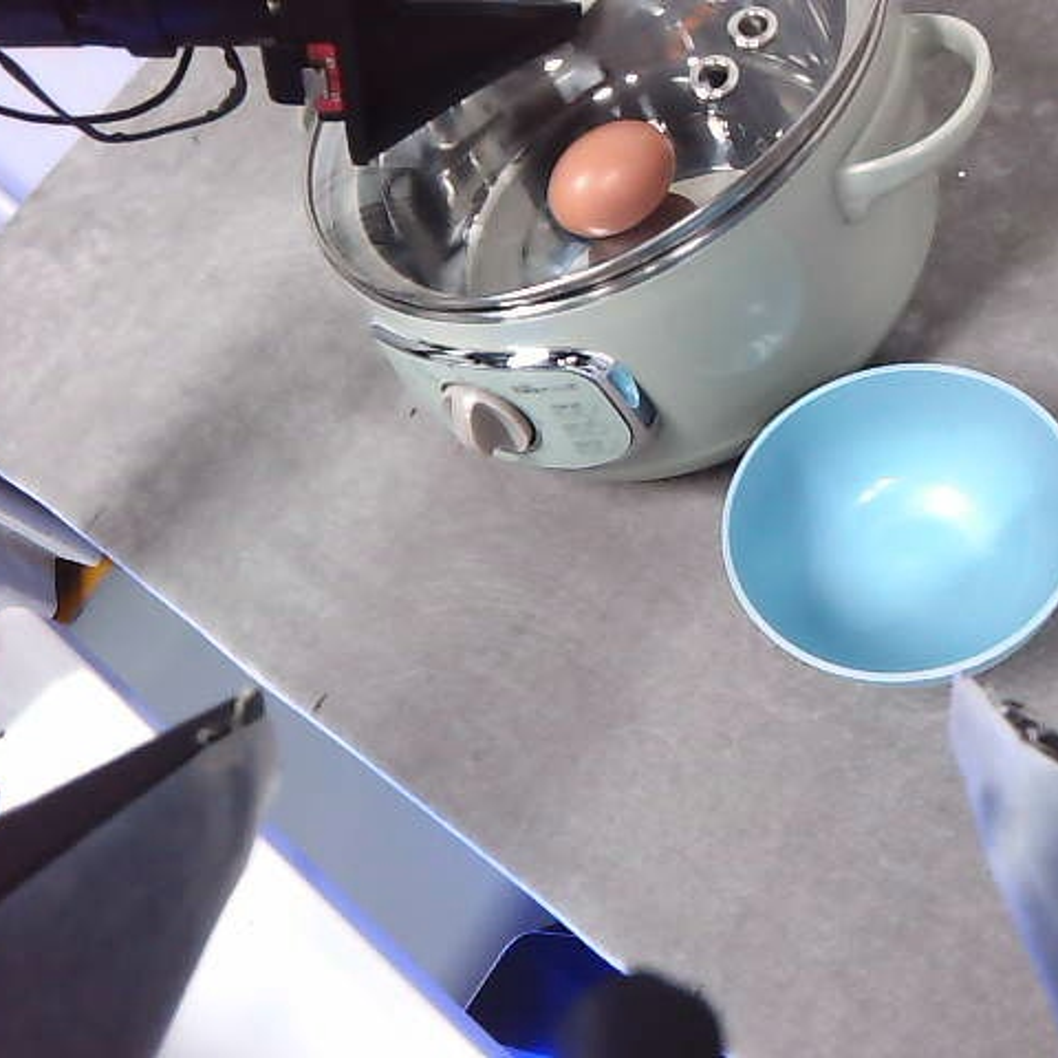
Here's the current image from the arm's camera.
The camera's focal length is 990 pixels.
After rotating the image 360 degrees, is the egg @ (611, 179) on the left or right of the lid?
right
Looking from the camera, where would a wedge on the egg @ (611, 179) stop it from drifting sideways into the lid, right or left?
left
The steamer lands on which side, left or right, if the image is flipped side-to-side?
left
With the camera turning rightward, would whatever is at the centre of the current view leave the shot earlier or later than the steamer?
earlier
